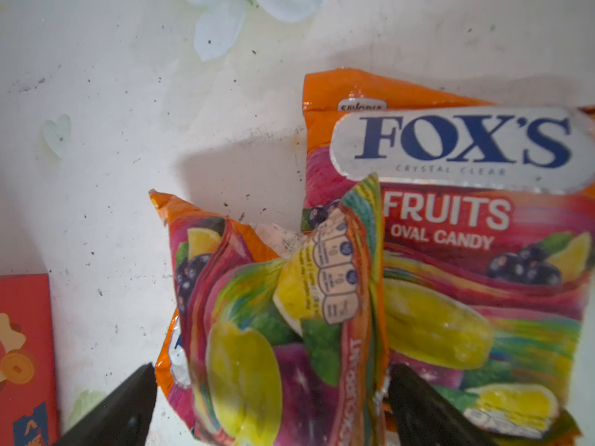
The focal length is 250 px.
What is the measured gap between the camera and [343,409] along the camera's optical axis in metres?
0.07

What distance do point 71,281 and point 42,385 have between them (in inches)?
3.15

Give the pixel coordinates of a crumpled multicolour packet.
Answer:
(251, 294)

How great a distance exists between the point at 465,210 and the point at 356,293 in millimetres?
59

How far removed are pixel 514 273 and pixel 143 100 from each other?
236 mm

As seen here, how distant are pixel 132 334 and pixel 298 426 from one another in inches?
6.68

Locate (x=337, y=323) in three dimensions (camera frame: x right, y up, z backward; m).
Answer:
(0.012, -0.029, -0.077)

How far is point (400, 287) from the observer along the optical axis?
0.11m

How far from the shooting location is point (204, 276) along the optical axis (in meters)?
0.09

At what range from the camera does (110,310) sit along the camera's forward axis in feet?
0.60

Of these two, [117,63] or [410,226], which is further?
[117,63]

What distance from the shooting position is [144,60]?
0.18 m

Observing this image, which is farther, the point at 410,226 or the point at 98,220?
the point at 98,220

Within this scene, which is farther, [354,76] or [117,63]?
[117,63]

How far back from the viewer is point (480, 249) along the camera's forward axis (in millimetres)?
103

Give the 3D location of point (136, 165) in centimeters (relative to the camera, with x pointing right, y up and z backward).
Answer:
(-12.3, 4.1, -18.1)

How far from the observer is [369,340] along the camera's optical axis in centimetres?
8.2

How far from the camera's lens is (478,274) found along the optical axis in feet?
0.34
